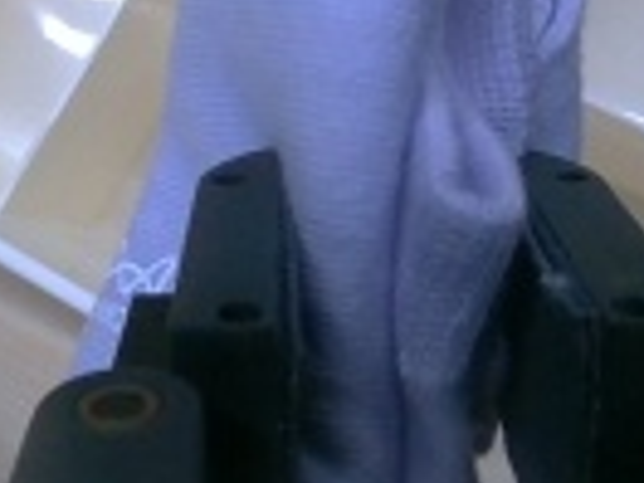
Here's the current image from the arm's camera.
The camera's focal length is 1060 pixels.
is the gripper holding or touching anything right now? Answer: yes, it has a piece of soft lilac-blue fabric between its jaws.
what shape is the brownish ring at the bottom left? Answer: round, like an oval from this angle
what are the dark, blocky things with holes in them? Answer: they look like the jaws of a gripper.
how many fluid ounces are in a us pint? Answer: there are 16 us fluid ounces in a us pint.
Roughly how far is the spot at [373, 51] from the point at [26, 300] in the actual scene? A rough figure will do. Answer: My estimate is 0.16 m.
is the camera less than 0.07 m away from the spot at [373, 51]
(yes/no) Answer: No.
